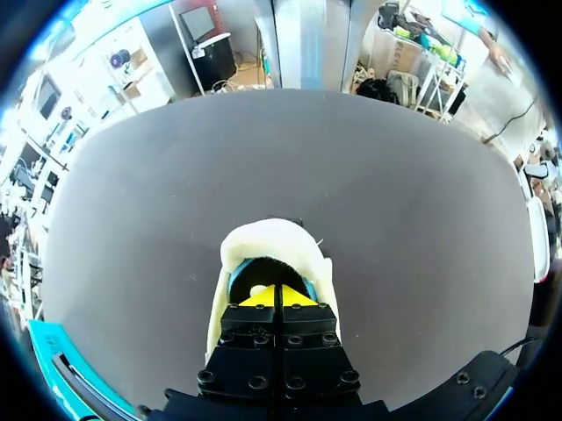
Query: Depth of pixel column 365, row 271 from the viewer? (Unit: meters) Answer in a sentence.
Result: Looking through the camera, pixel column 365, row 271 is about 0.175 meters away.
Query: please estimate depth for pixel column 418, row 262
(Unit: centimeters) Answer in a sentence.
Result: The camera is separated from pixel column 418, row 262 by 17.0 centimeters.
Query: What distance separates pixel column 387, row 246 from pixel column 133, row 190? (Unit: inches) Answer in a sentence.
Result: Pixel column 387, row 246 and pixel column 133, row 190 sit about 15.2 inches from each other.
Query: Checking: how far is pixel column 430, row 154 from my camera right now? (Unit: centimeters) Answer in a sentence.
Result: Pixel column 430, row 154 lies at roughly 22.4 centimeters from the camera.
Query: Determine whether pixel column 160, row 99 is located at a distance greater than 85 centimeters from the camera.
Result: Yes.
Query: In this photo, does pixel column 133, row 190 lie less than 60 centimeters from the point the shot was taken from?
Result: Yes.
